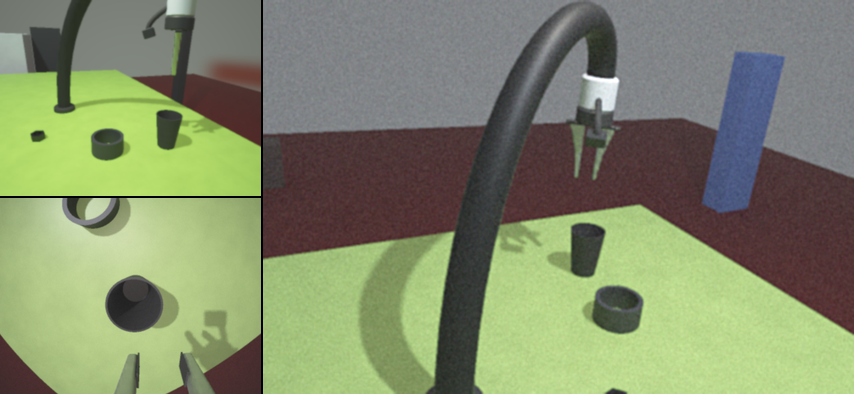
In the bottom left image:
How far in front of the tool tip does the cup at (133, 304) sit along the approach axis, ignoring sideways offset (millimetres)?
Approx. 205 millimetres.
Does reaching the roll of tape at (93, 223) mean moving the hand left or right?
Left.
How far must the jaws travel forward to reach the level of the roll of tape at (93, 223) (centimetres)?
Approx. 17.3 centimetres.
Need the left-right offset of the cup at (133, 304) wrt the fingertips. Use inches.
1.2 inches left.
